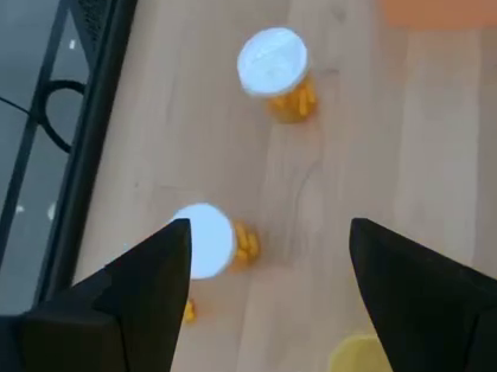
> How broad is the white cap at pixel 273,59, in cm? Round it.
4
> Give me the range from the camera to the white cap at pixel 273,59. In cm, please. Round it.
24
